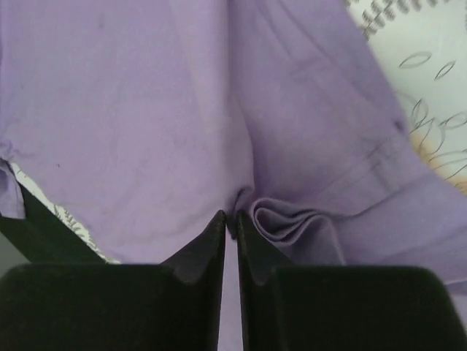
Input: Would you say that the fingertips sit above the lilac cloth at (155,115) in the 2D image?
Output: No.
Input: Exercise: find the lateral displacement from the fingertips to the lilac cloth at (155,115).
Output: Best guess: 5.8 cm left.
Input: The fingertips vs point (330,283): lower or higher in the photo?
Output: The fingertips are higher in the photo.
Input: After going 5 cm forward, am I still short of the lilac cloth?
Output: yes
